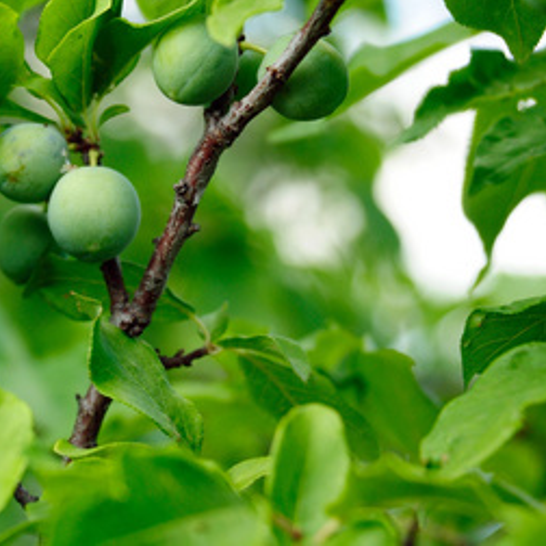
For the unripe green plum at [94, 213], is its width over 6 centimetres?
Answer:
No.
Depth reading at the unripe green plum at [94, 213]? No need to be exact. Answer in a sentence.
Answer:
Looking through the camera, the unripe green plum at [94, 213] is about 44 centimetres away.
